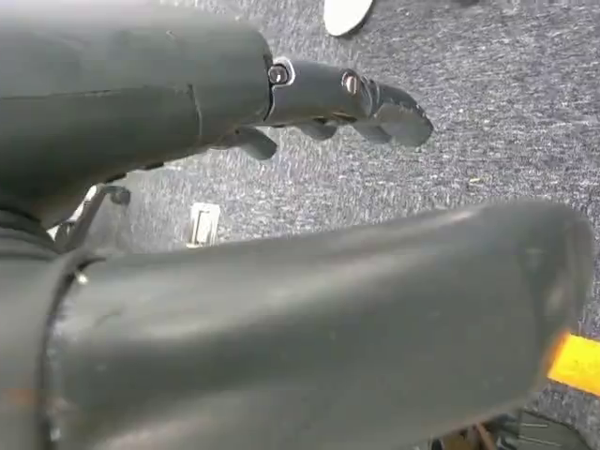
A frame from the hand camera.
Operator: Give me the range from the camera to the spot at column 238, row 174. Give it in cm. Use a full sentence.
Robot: From where the picture was taken, the spot at column 238, row 174 is about 43.7 cm away.
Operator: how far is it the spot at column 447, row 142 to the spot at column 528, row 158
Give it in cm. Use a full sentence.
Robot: The spot at column 528, row 158 lies at a distance from the spot at column 447, row 142 of about 5.4 cm.
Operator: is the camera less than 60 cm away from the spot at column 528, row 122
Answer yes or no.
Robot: Yes.
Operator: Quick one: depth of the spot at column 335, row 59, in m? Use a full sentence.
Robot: The distance between the lens and the spot at column 335, row 59 is 0.357 m.
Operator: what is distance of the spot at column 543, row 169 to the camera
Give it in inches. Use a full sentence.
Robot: The depth of the spot at column 543, row 169 is 9.7 in.
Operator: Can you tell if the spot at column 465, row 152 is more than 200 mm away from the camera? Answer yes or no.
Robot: Yes.
